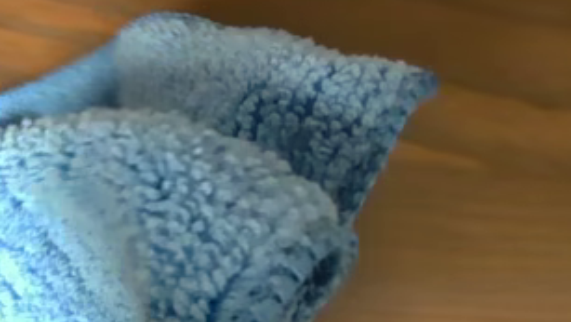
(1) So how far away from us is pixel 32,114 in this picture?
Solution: 17.4 cm.
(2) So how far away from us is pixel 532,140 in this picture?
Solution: 19.6 cm.
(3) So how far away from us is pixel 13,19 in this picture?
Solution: 17.8 cm.
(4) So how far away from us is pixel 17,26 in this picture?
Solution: 17.9 cm.
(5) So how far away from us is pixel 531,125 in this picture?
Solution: 19.6 cm.
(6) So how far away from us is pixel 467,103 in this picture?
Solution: 19.4 cm.
